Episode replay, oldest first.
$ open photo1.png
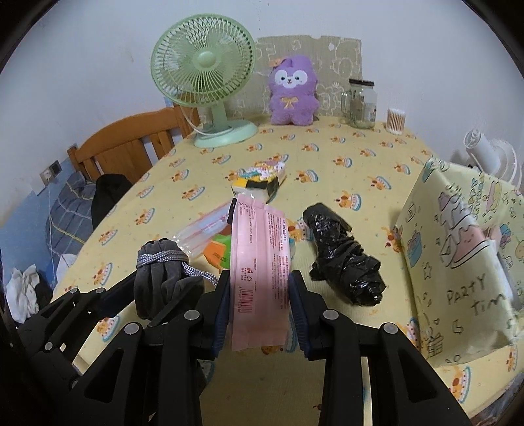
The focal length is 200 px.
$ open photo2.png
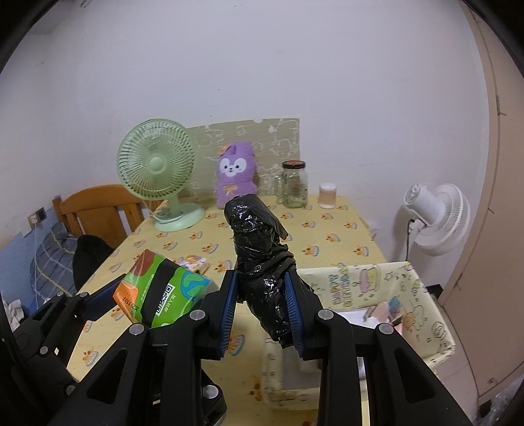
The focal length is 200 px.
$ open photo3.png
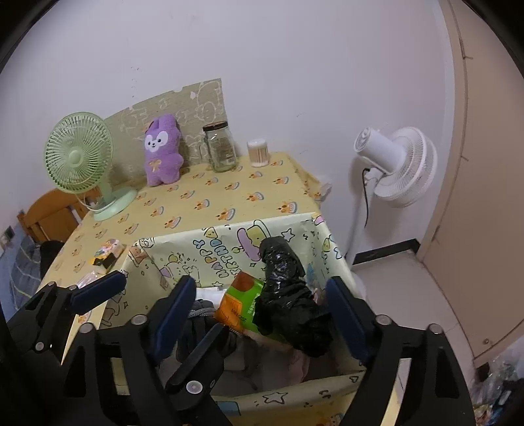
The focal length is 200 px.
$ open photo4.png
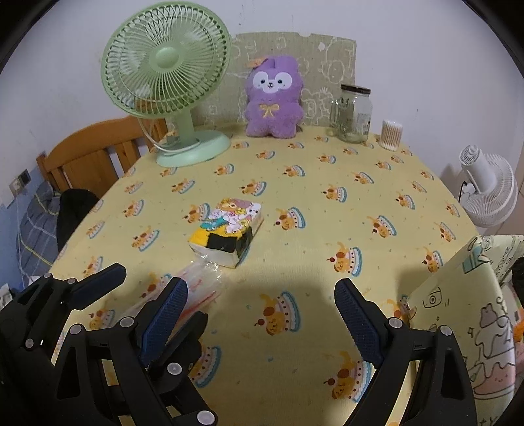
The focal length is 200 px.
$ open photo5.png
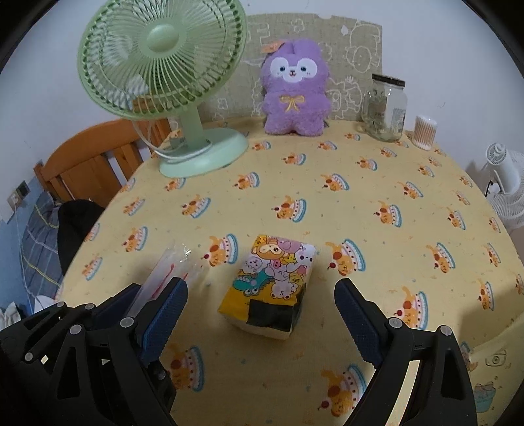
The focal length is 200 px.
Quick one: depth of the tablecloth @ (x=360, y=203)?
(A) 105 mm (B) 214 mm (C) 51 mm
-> (B) 214 mm
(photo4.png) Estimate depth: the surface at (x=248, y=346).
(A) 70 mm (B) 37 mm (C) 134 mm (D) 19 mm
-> (C) 134 mm
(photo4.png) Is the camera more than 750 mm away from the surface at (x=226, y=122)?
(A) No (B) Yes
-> (A) No
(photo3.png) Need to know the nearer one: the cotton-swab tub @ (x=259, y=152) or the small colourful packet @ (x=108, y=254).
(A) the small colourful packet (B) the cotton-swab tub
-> (A) the small colourful packet
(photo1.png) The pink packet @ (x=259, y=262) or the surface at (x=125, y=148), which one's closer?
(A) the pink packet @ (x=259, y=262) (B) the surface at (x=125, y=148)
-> (A) the pink packet @ (x=259, y=262)
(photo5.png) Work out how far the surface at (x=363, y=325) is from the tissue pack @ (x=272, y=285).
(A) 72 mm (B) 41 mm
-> (A) 72 mm
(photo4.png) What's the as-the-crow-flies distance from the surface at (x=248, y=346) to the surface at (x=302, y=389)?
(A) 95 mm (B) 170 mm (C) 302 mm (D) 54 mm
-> (D) 54 mm
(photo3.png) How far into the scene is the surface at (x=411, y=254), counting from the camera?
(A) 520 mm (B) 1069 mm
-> (B) 1069 mm
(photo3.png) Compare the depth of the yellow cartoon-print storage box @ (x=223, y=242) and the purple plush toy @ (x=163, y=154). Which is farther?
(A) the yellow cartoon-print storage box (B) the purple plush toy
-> (B) the purple plush toy
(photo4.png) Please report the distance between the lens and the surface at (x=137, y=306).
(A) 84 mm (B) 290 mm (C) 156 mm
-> (C) 156 mm
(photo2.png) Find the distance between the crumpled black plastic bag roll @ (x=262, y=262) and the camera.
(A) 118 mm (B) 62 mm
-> (A) 118 mm
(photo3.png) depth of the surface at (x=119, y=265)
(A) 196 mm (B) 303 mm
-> (B) 303 mm
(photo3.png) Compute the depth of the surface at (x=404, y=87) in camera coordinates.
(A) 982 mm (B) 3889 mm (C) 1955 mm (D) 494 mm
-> (D) 494 mm
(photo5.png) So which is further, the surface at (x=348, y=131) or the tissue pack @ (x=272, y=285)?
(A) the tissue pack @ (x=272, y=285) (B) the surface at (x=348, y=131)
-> (B) the surface at (x=348, y=131)
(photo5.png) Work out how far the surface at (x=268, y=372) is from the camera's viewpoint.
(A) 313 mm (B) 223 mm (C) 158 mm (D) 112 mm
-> (D) 112 mm
